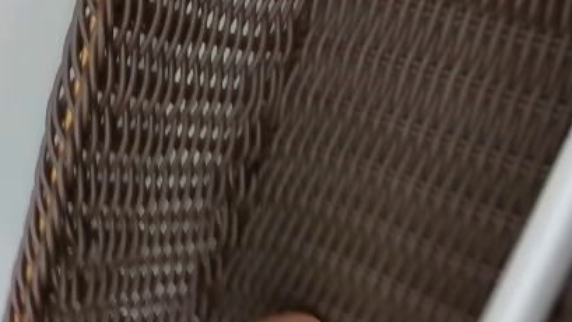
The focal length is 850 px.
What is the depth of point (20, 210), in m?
0.413
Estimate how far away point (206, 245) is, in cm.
36.3
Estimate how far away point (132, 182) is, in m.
0.327
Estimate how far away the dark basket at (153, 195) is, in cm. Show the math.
True size ≈ 17.3 cm
Opposite edges: (47, 119), (520, 226)
Size in pixels = √((520 − 47)² + (226 − 119)²) = 485 px
Distance = focal length × true size ÷ size in pixels = 850 × 17.3 ÷ 485 = 30.3 cm
